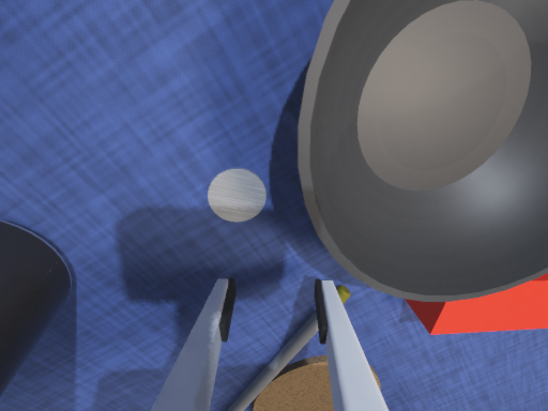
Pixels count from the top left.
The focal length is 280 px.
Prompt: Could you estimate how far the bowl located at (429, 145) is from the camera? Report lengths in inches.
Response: 4.4 in or so.

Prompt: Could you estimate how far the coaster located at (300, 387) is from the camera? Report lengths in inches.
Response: 7.0 in or so.

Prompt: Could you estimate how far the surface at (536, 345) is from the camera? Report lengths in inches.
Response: 7.8 in or so.

